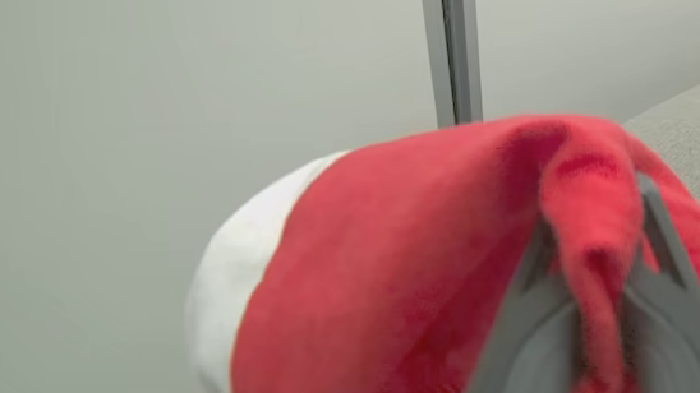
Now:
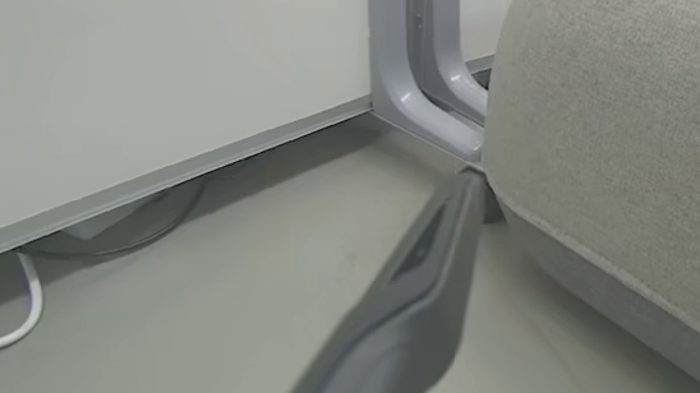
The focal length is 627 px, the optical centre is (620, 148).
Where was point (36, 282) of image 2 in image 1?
out of view
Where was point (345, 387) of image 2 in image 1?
on the gripper
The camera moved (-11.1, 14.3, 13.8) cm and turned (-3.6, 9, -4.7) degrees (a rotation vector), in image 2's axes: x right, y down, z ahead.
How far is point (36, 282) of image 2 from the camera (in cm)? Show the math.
Match in image 1: out of view, so can't triangulate
Depth ≈ 48.7 cm
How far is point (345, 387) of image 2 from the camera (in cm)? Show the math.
Match in image 1: it moves with the camera, so can't triangulate
Depth ≈ 6.6 cm
